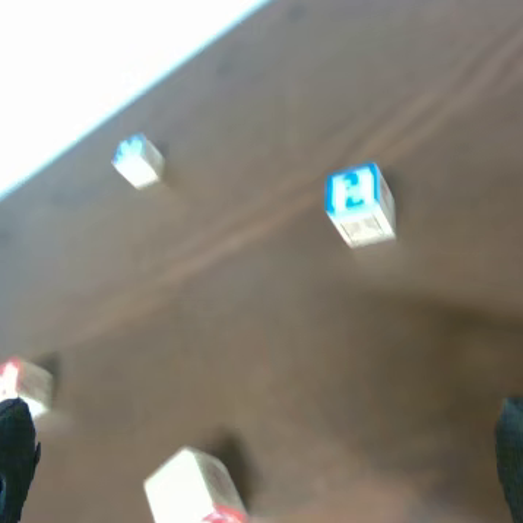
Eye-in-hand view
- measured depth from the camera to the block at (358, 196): 25.6cm
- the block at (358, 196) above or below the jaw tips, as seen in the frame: above
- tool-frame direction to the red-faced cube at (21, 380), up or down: down
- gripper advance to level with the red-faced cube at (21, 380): 19.6cm
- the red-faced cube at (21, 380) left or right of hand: left
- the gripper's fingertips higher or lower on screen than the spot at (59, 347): lower
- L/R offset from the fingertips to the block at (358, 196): 5.3cm to the right
